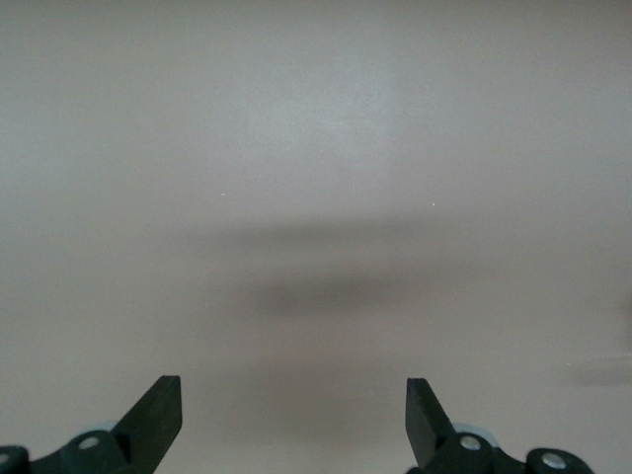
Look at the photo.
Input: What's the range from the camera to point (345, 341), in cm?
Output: Around 54.2cm.
